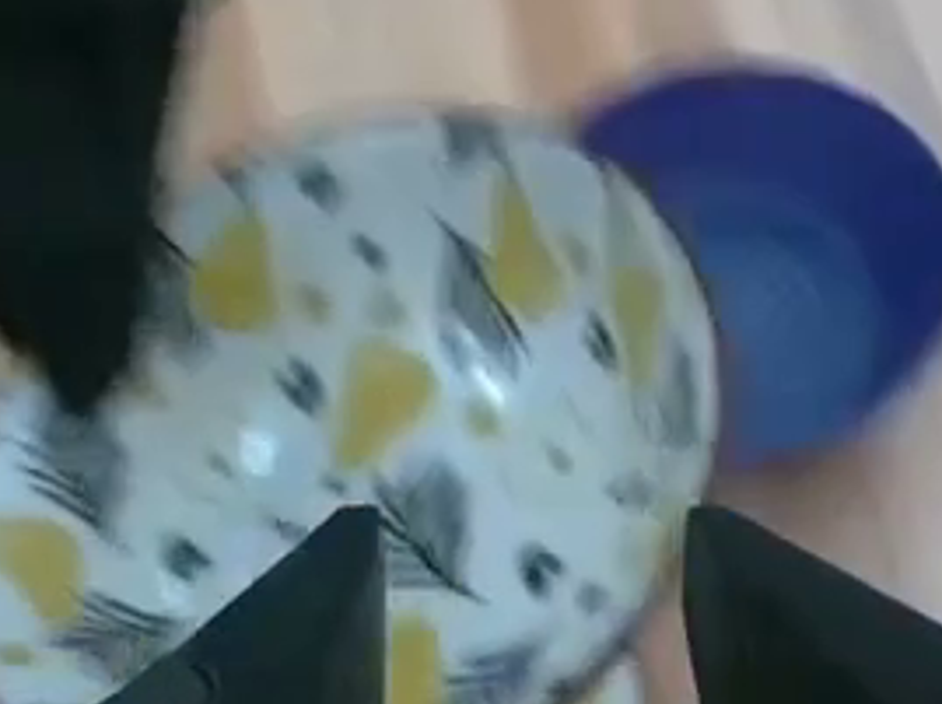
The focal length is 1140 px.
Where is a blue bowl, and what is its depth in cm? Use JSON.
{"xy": [796, 183], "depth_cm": 33.3}
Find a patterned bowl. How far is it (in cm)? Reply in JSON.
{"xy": [432, 344], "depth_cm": 19.6}
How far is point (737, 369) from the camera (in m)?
0.320
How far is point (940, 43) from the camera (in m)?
0.360
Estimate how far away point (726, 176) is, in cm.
33.9
